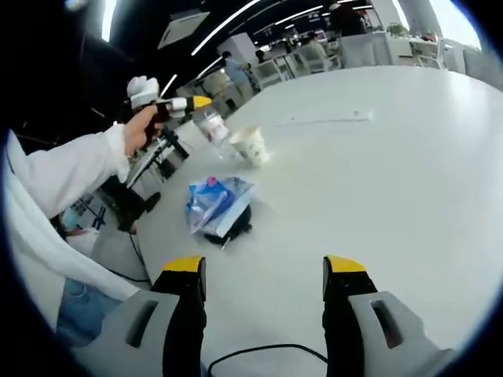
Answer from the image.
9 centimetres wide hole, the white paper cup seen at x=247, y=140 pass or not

yes

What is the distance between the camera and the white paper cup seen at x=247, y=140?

33.4 centimetres

